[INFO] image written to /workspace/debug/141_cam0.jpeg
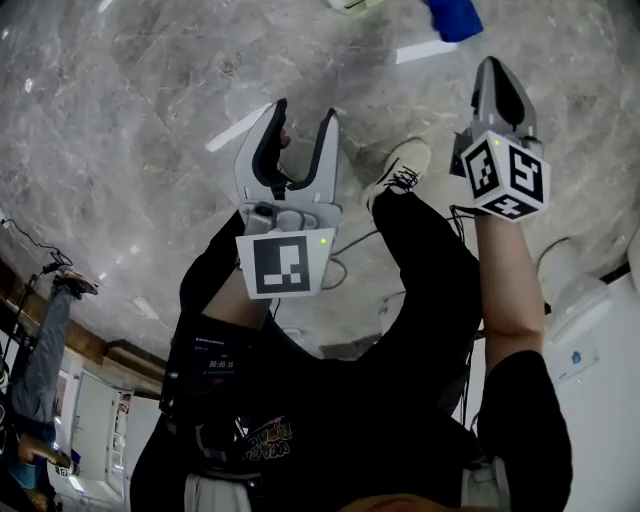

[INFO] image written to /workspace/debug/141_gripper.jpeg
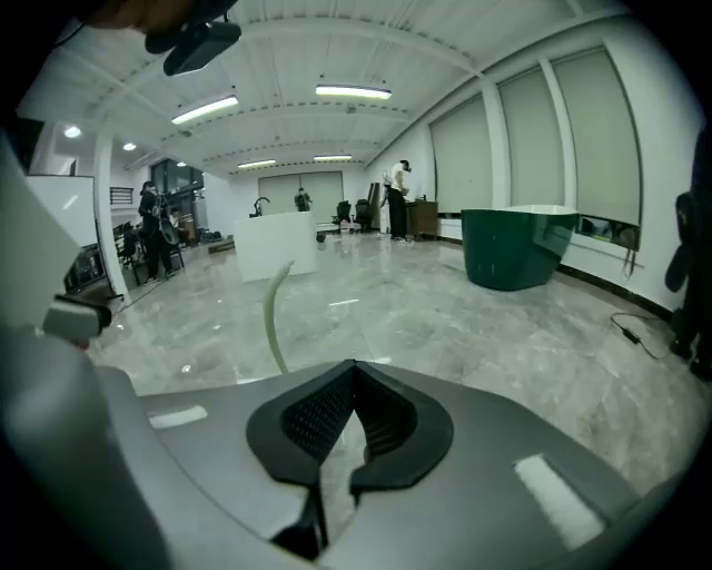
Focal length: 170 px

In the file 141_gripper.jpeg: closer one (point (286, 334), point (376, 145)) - point (286, 334)
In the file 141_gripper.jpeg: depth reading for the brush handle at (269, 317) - 0.22 metres
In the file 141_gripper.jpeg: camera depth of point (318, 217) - 6.49 metres
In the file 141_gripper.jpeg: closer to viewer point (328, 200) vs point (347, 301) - point (347, 301)
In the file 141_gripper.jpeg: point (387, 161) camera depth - 4.54 metres
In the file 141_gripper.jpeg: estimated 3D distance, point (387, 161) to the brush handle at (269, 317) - 5.73 metres
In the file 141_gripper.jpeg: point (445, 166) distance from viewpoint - 2.69 metres
